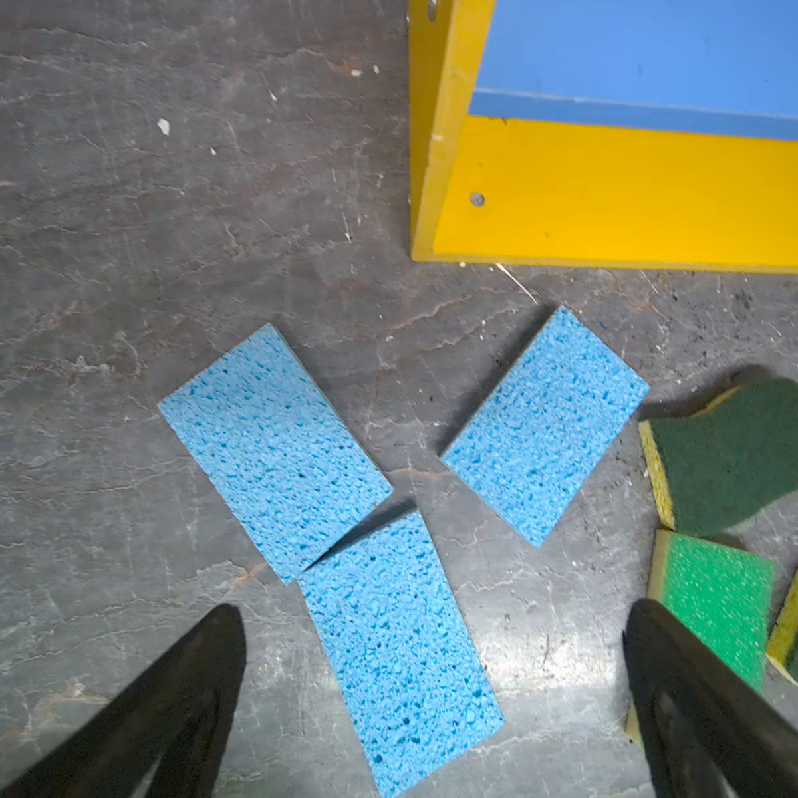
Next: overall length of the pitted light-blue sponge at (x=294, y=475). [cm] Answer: 11.8
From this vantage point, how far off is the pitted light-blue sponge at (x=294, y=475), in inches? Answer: 10.0
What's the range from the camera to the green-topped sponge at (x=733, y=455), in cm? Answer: 27.7
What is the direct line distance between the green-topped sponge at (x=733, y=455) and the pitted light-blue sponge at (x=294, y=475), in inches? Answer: 10.5
